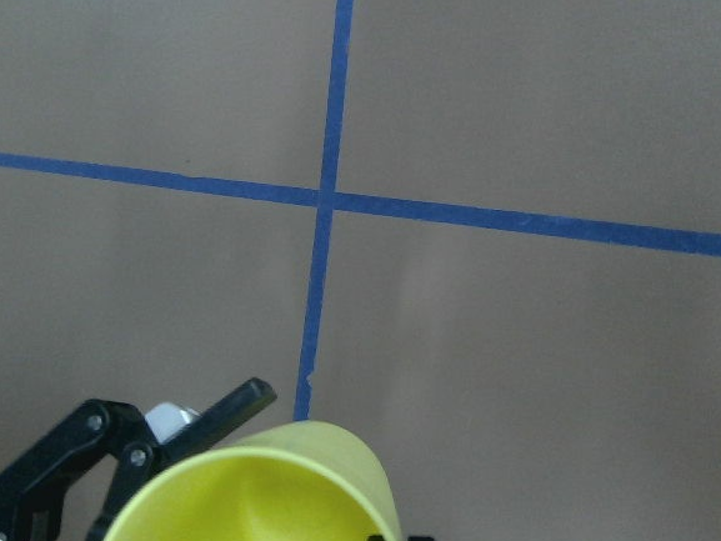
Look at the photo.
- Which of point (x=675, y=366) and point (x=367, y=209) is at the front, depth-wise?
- point (x=675, y=366)
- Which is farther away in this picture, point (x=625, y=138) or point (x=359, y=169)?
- point (x=359, y=169)
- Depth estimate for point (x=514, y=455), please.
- 29.6 centimeters
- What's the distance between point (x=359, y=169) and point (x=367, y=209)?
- 2.3 centimeters
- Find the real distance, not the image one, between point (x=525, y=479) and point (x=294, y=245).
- 17.6 centimeters
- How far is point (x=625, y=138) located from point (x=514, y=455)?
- 16.4 centimeters
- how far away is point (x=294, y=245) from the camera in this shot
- 33.7 centimeters
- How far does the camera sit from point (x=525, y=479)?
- 29.5 centimeters
